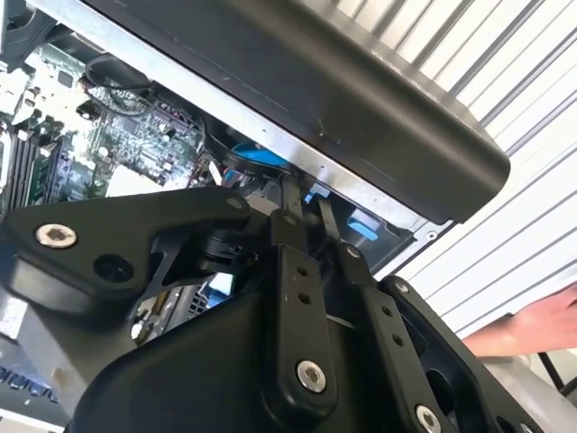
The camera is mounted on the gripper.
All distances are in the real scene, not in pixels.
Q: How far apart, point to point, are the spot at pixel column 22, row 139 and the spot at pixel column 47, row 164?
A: 1.1 inches
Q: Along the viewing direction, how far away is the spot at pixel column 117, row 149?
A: 13.1 inches
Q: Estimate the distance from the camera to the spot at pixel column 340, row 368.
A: 3.1 inches
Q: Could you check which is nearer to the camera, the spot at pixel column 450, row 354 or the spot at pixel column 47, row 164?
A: the spot at pixel column 450, row 354
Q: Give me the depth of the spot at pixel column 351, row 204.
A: 7.0 inches
